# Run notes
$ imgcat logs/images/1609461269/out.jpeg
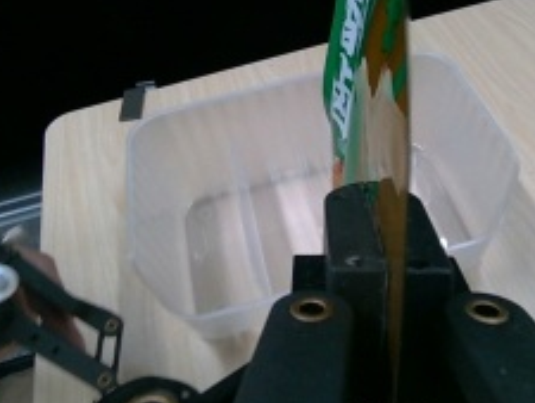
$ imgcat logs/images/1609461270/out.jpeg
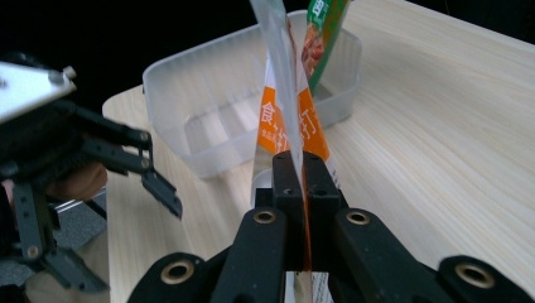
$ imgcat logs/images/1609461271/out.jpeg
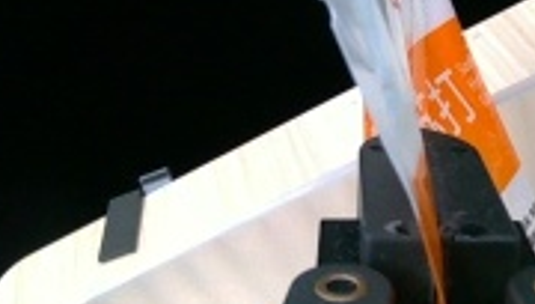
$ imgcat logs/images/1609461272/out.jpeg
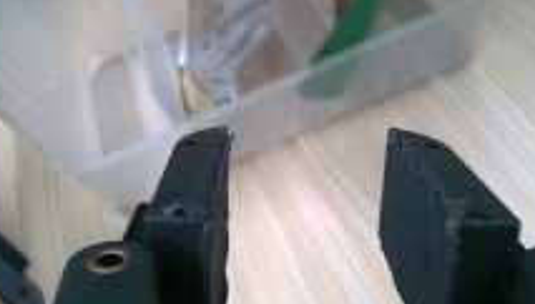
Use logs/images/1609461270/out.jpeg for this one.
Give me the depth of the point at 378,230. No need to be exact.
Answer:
6 cm
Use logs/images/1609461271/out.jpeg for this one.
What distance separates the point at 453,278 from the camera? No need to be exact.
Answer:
7 cm
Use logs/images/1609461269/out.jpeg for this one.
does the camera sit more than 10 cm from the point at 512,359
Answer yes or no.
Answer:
No
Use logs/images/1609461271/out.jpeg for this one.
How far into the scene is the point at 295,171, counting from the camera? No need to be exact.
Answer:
34 cm
